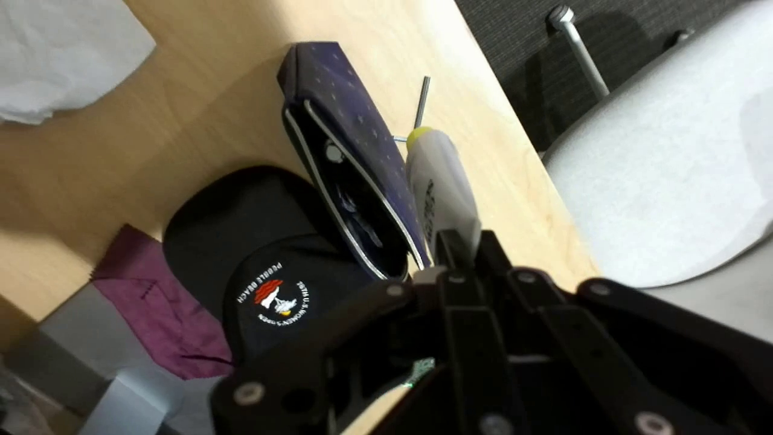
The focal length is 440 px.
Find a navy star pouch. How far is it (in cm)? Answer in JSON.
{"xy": [339, 135], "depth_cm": 26.8}
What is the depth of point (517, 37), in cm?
109.2
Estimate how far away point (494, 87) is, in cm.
38.3
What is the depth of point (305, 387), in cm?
8.8
